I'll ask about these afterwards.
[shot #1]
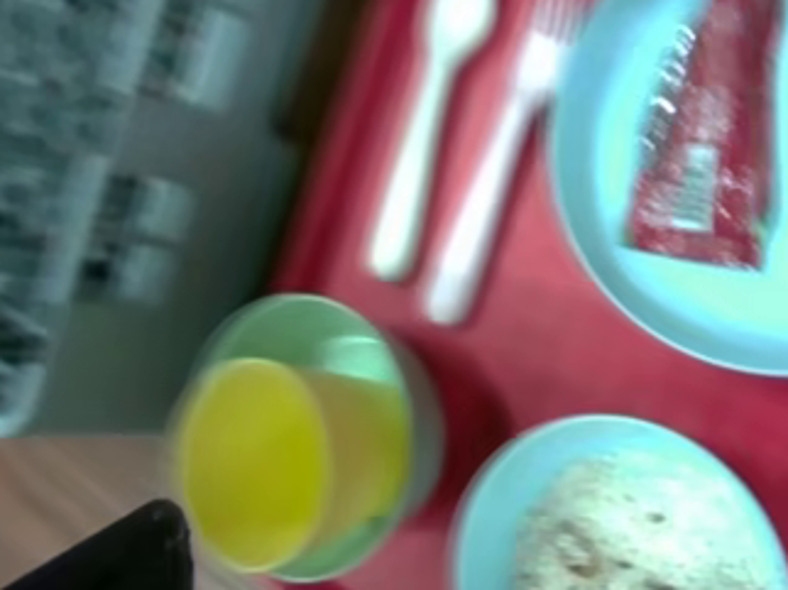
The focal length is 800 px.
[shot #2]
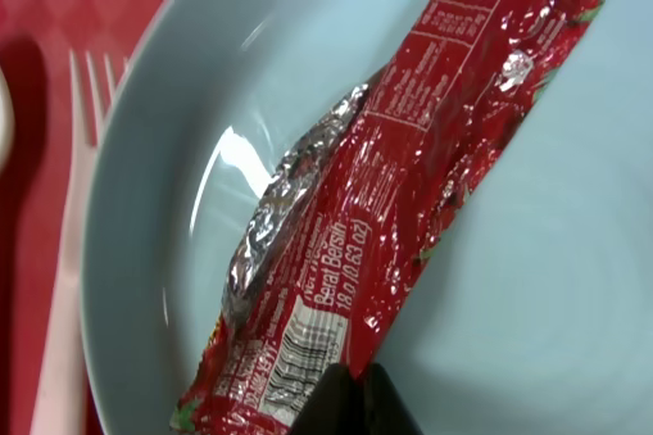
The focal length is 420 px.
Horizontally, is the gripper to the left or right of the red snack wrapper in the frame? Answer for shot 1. left
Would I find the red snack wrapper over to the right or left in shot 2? right
